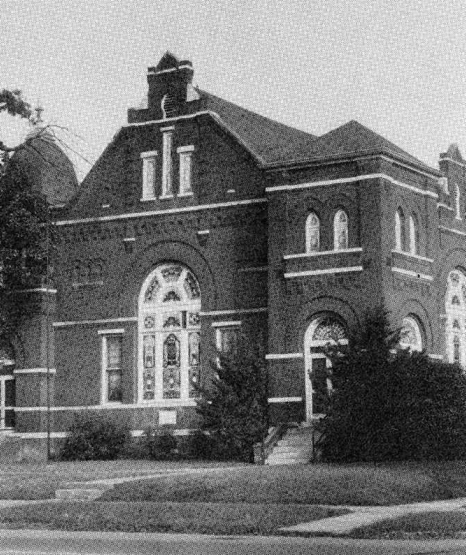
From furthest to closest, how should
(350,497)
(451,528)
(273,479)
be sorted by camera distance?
(273,479) → (350,497) → (451,528)

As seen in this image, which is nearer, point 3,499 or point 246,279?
point 3,499

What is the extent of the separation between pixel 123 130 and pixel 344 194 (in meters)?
9.73

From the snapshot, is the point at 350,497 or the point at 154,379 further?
the point at 154,379

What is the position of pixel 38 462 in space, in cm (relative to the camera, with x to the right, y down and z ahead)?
(-660, 628, 3856)

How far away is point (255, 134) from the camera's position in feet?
131

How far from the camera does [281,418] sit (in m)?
34.3

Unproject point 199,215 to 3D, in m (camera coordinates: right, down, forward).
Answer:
(-1.13, -2.10, 38.44)

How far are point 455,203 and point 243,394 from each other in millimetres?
11986

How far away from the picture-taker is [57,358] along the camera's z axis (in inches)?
1592

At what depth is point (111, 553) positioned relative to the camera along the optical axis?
14359 mm

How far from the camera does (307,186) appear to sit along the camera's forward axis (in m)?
35.1

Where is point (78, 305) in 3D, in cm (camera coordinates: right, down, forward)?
(-553, 100, 4056)

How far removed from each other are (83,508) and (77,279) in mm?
21368

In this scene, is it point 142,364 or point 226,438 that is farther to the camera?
point 142,364

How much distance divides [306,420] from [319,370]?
157 cm

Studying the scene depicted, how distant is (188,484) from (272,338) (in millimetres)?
11614

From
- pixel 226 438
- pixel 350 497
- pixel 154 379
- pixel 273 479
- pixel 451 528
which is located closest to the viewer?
pixel 451 528

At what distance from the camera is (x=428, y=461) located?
1133 inches

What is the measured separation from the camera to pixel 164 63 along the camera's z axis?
3962 centimetres

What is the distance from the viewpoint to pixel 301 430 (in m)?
33.7

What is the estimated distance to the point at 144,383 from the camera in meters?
38.9

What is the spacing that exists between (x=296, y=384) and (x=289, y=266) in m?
3.64
